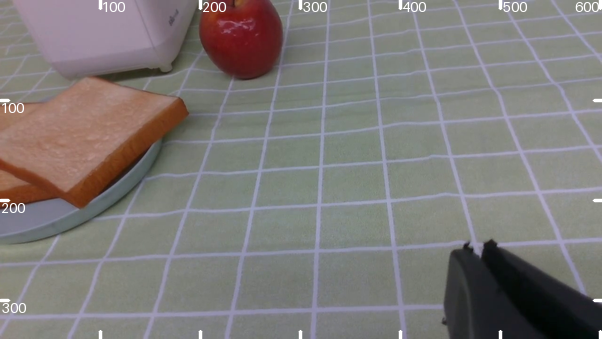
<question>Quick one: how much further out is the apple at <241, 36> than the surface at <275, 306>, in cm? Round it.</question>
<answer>14</answer>
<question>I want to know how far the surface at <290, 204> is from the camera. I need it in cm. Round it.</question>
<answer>30</answer>
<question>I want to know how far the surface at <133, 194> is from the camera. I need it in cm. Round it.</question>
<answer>33</answer>
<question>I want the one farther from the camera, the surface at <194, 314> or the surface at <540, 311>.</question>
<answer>surface at <194, 314></answer>
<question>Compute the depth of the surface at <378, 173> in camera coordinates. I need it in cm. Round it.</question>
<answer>31</answer>
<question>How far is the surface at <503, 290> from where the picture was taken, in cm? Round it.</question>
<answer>9</answer>
